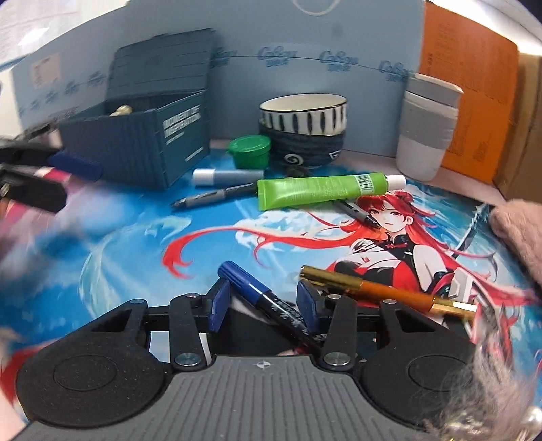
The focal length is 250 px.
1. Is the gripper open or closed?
Partly open, around a dark marker
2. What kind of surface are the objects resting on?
A blue surface with a colourful red, white and black printed design
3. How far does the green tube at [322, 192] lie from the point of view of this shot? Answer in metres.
0.243 meters
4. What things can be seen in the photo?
Markers and pens, a green tube, small tubs, a dark box, cardboard
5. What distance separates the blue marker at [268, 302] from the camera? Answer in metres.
0.146 meters
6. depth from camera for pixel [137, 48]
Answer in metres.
0.308 meters
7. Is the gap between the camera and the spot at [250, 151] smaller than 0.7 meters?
yes
